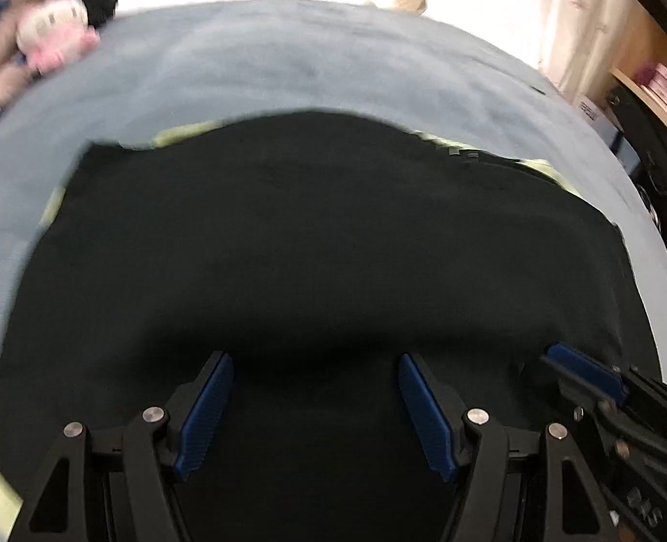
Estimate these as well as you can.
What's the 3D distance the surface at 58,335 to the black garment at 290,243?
13.1 cm.

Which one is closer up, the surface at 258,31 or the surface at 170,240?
The surface at 170,240.

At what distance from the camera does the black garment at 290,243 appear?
12.5 cm.

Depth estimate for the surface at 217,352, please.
10.3 cm.

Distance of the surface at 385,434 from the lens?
10.1 cm.

